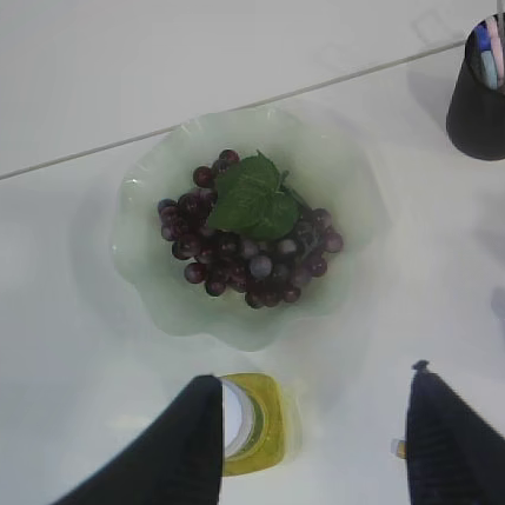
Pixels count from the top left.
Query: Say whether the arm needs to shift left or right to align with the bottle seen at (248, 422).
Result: Left.
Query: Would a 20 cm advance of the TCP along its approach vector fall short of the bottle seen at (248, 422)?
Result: No.
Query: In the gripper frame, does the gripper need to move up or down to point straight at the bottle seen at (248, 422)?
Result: Down.
